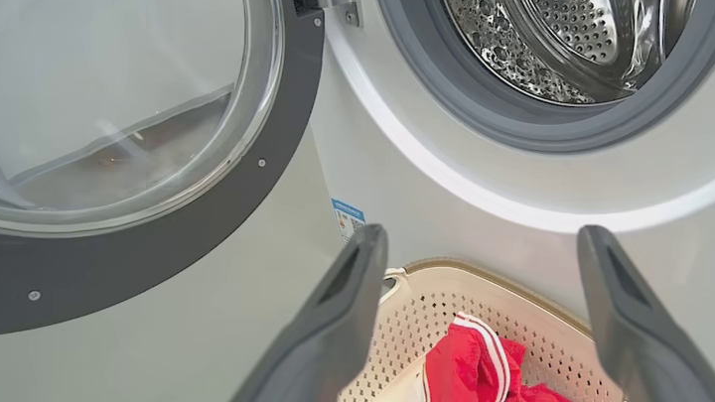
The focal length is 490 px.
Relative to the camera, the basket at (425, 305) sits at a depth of 56.3 centimeters.
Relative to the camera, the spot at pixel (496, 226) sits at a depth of 48.1 centimeters.
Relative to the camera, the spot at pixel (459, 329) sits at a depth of 46.9 centimeters.
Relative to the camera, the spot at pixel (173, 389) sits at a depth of 63.7 centimeters.
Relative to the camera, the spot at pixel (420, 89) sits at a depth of 48.8 centimeters.
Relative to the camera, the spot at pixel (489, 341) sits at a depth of 45.2 centimeters.
